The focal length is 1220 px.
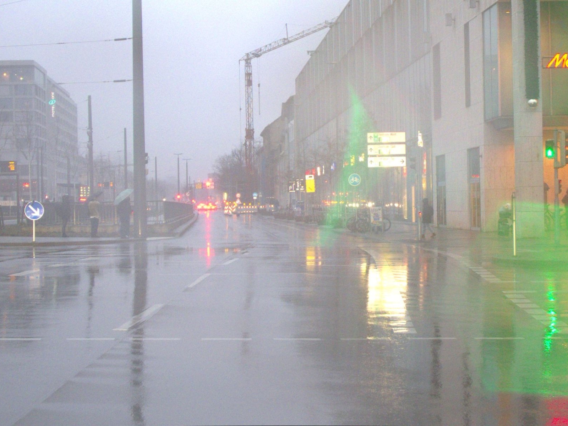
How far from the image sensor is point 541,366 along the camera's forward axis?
44.4 meters

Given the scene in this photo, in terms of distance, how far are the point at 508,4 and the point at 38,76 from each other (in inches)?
762

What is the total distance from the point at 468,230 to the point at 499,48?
835 cm

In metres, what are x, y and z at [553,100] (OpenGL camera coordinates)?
(9.88, 4.08, -44.52)

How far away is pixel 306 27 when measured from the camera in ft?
183

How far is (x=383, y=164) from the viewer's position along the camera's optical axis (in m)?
56.3

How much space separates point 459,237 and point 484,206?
2715 mm

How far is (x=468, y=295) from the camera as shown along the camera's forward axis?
55877 millimetres

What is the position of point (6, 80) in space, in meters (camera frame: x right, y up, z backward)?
(-8.76, 4.18, -38.48)

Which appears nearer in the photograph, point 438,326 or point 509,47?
point 509,47

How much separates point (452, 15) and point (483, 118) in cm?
850

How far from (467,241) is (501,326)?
645 centimetres

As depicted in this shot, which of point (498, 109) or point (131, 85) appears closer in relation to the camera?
point (131, 85)

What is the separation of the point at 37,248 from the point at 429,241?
2265 centimetres

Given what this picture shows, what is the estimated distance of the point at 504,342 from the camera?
50.7m

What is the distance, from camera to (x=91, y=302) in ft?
128

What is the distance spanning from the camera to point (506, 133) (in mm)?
50397

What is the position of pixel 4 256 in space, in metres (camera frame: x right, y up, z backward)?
(-8.90, -1.37, -38.69)

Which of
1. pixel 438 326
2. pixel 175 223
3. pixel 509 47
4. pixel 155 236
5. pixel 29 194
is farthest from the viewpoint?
pixel 438 326

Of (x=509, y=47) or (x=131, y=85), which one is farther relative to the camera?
(x=509, y=47)

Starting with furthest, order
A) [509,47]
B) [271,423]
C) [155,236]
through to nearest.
1. [509,47]
2. [155,236]
3. [271,423]

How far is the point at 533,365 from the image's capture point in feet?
146

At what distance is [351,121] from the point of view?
56.4m
